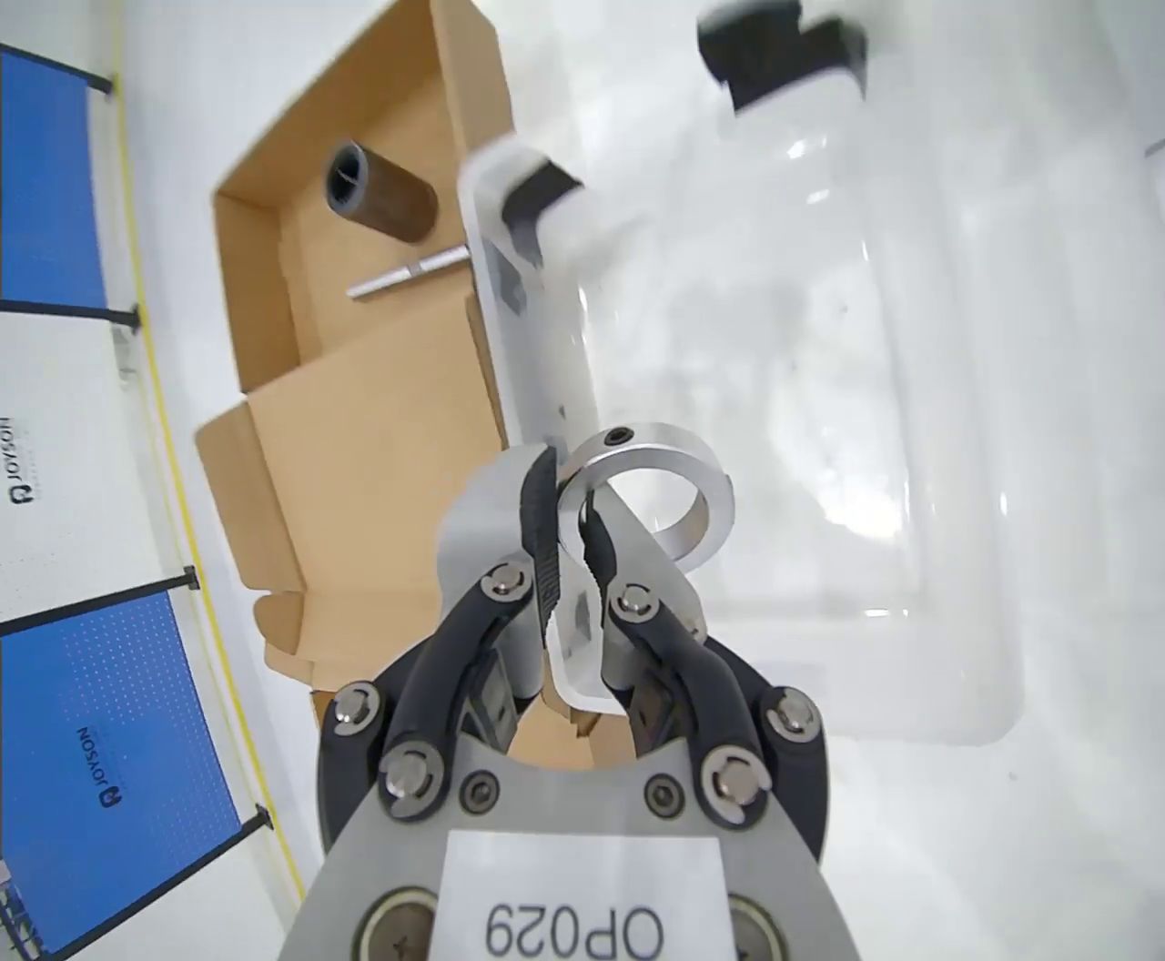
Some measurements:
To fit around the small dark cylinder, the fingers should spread 50 millimetres.
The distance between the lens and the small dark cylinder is 298 millimetres.
